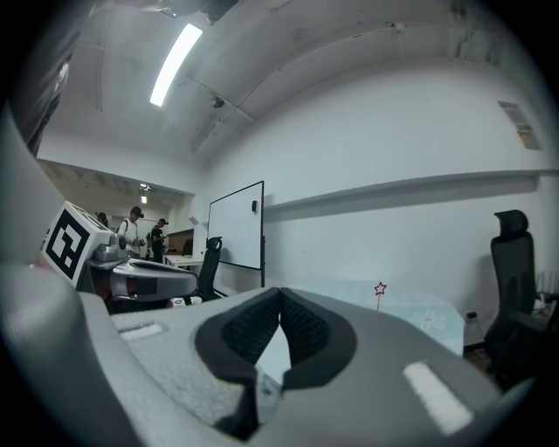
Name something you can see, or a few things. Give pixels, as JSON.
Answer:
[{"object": "star", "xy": [381, 289]}]

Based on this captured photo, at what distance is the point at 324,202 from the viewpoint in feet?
4.051

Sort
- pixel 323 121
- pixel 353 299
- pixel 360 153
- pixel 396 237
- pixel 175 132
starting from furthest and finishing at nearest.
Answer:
pixel 175 132 → pixel 323 121 → pixel 360 153 → pixel 396 237 → pixel 353 299

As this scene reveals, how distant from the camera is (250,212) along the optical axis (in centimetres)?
138.6

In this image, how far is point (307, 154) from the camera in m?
1.240

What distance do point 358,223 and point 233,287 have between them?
75.86 inches

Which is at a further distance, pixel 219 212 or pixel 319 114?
pixel 219 212

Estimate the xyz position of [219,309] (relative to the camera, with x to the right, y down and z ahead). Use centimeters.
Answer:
(-3.6, 5.1, 6.6)

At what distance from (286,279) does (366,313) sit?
1.426 meters

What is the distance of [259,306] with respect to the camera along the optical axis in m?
0.083

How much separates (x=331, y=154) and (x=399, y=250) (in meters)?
0.986

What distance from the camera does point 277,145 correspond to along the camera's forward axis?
1518 mm

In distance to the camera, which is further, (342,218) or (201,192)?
(201,192)

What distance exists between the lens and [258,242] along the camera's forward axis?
1262 millimetres

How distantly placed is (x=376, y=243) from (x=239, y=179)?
188.7cm

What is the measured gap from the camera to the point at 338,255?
1.095 meters

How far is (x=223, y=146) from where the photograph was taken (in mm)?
2526

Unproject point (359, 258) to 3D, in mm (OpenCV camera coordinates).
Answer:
(657, 300, 984)
